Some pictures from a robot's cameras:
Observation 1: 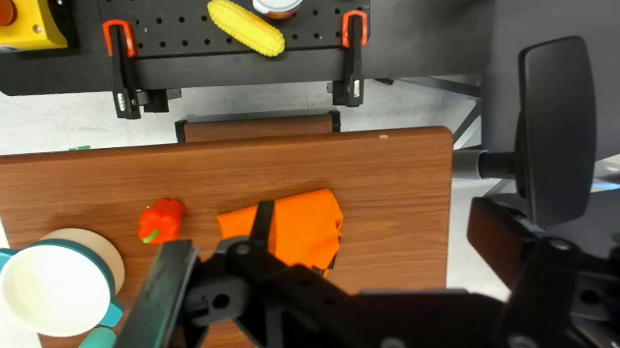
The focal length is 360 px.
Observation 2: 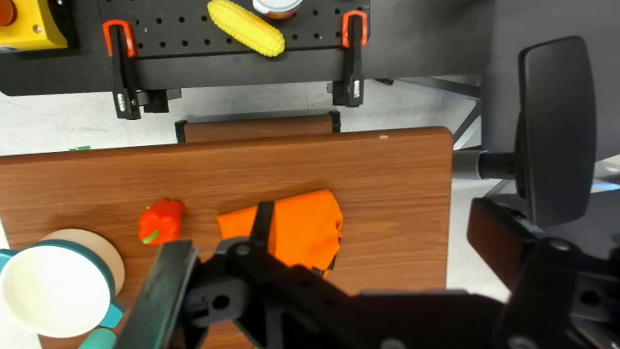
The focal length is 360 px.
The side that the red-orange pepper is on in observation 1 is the left.
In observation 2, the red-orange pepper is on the left.
